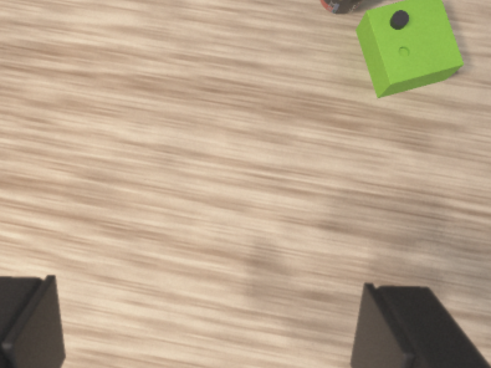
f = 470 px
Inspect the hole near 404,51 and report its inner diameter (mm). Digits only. 9
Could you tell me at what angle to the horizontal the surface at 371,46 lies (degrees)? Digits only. 89
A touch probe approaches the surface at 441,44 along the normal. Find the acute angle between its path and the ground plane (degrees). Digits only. 90
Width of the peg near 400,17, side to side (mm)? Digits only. 14
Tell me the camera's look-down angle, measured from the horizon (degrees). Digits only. 79
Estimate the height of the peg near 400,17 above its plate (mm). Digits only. 7
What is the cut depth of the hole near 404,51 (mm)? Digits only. 3
